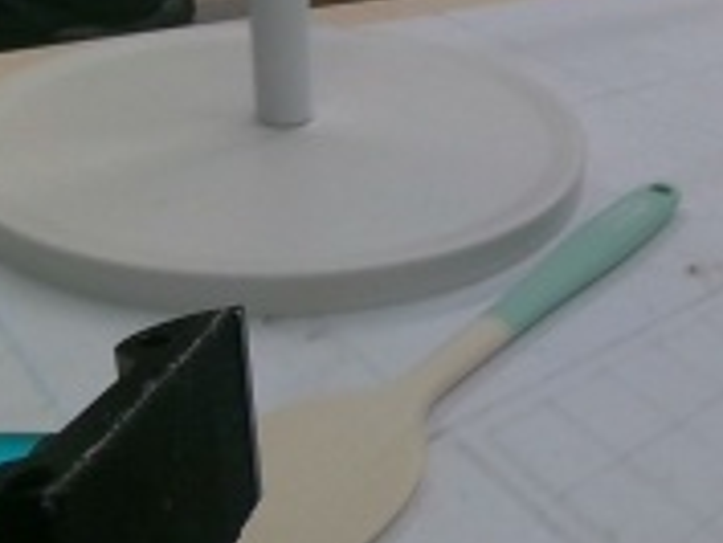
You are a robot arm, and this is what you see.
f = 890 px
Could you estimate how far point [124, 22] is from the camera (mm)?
1130

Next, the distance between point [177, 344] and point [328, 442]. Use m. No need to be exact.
0.10

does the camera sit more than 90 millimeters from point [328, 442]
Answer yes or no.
yes

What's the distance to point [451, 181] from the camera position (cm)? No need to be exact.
28

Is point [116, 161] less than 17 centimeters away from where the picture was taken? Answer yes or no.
no

